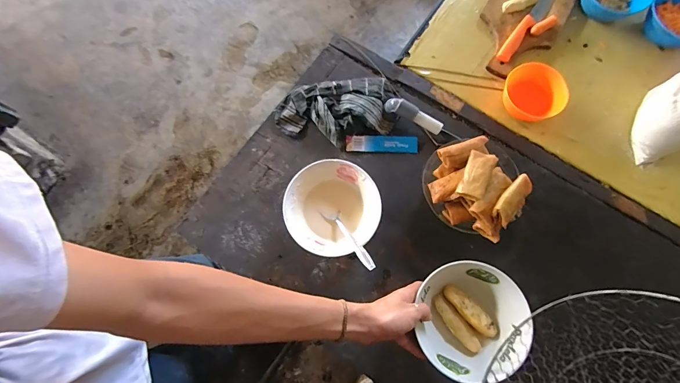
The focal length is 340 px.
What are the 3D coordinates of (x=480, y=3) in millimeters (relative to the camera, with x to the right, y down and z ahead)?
(322, -432, 781)

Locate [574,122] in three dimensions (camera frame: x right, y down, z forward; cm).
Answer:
(48.5, -14.4, 70.4)

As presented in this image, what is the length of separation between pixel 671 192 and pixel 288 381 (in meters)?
1.295

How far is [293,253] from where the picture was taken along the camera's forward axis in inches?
23.74

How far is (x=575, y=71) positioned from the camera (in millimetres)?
739

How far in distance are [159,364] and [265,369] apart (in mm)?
768

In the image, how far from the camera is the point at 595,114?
2.352ft

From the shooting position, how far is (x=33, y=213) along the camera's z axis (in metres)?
0.239

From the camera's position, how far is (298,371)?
4.327 ft

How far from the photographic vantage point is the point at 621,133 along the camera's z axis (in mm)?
704

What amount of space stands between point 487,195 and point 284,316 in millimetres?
350

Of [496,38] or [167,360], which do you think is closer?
[167,360]

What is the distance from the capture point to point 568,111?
70.7 centimetres

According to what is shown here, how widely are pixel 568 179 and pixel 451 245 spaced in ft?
0.868

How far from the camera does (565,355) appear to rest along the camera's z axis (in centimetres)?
42.8

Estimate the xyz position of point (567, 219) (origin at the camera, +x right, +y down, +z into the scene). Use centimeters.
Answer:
(41.0, 5.1, 61.2)

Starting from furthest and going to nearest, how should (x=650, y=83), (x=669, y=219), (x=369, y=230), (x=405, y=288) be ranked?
(x=650, y=83), (x=669, y=219), (x=369, y=230), (x=405, y=288)

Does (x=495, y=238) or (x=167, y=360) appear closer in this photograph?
(x=495, y=238)

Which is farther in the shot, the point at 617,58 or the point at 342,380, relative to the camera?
the point at 342,380

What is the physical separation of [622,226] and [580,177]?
0.361 feet

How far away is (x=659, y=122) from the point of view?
63.4cm

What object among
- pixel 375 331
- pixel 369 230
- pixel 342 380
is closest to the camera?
pixel 375 331

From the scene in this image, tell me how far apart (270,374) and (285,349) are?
0.119 meters
